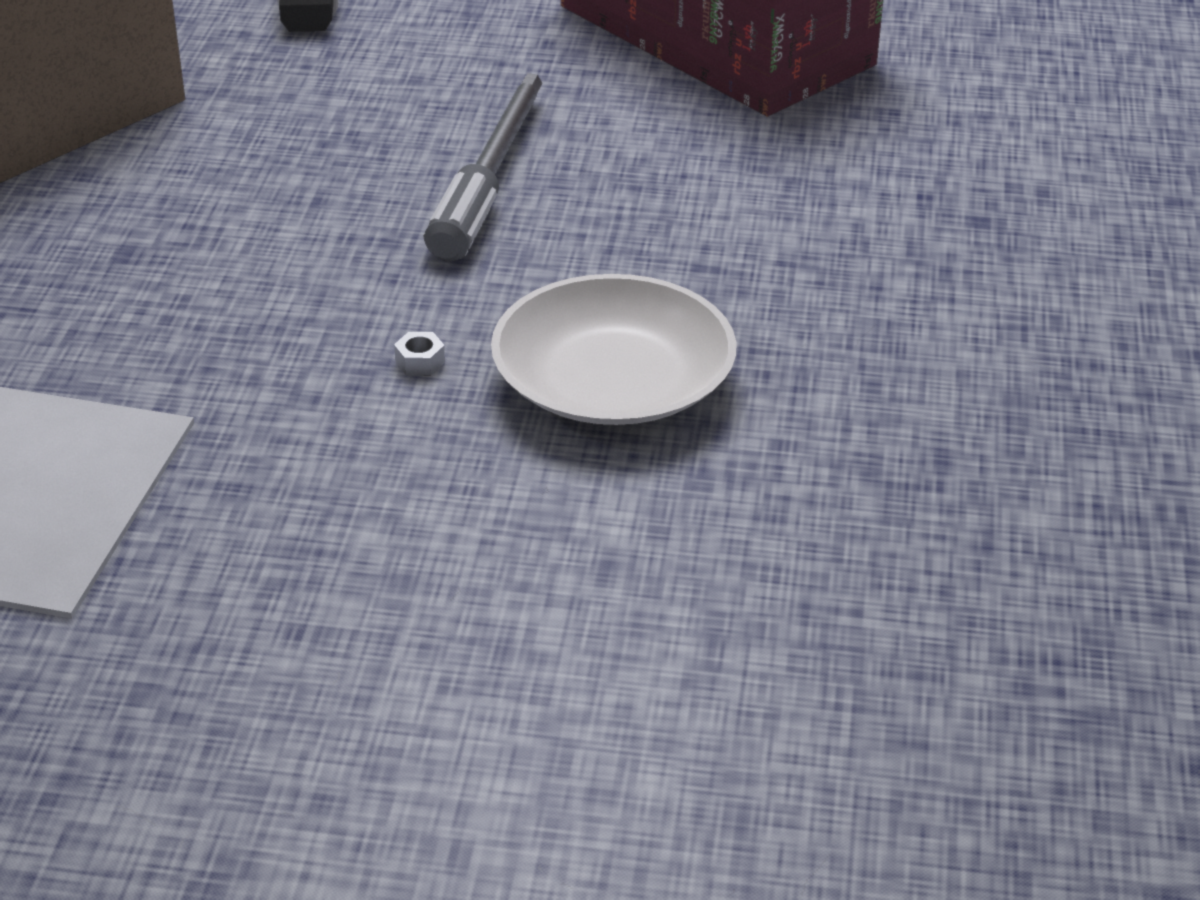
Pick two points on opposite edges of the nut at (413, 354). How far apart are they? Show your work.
Physical size: about 1.8 cm
Endpoints: (395, 354), (444, 354)
Apparent size = 444 - 395 = 49 px
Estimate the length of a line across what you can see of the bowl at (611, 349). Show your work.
Physical size: about 8.8 cm
Endpoints: (492, 349), (735, 349)
Apparent size = 735 - 492 = 243 px
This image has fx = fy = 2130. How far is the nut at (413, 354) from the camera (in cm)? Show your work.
Distance from the camera = focal length * physical size / apparent size = 2130 * 1.8 / 49 = 78.2 cm
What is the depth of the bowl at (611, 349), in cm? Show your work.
Distance from the camera = focal length * physical size / apparent size = 2130 * 8.8 / 243 = 77.1 cm
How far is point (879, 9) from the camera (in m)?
0.953
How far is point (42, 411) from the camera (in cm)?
76.6
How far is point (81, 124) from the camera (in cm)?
90.6
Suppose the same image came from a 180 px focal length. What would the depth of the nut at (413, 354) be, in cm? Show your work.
Distance from the camera = focal length * physical size / apparent size = 180 * 1.8 / 49 = 6.6 cm
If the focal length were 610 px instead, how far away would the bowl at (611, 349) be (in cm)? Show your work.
Distance from the camera = focal length * physical size / apparent size = 610 * 8.8 / 243 = 22.1 cm
